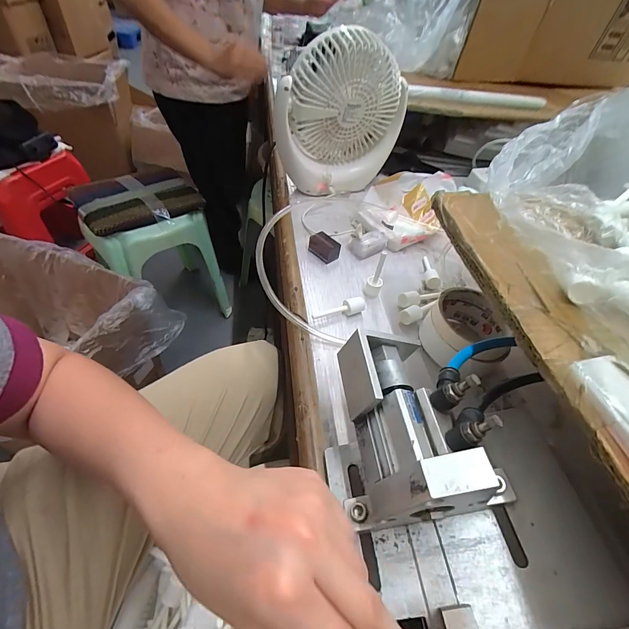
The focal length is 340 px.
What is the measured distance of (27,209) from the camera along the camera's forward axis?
40.75 inches

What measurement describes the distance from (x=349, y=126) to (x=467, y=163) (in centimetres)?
36.5

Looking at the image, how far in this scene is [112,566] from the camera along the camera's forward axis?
316mm

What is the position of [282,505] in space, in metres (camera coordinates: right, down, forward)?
(-0.016, 0.092, 0.164)

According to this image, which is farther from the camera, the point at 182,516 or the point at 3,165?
the point at 3,165

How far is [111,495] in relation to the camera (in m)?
0.313

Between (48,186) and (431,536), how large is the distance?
1.341 metres

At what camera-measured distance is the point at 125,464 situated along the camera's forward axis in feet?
0.646

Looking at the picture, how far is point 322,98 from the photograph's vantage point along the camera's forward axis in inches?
18.72

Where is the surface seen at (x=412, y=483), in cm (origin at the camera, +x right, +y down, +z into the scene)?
(5.5, 9.6, 19.2)

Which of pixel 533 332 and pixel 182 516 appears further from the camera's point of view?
pixel 533 332

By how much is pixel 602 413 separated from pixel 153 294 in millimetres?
765

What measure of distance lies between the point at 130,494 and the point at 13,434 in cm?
16.0

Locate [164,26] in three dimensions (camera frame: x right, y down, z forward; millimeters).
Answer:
(-295, -565, 667)

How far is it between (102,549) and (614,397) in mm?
408

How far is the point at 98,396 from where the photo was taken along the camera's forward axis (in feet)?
0.830

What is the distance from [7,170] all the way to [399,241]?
1144 millimetres

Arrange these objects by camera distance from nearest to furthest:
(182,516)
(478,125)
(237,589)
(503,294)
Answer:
1. (237,589)
2. (182,516)
3. (503,294)
4. (478,125)

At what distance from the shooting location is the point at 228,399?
37.7cm

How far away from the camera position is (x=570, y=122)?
38.0 centimetres

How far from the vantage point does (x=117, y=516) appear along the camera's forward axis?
0.320 m

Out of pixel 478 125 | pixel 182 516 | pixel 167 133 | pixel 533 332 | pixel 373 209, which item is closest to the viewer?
pixel 182 516

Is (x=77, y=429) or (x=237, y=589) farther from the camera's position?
(x=77, y=429)
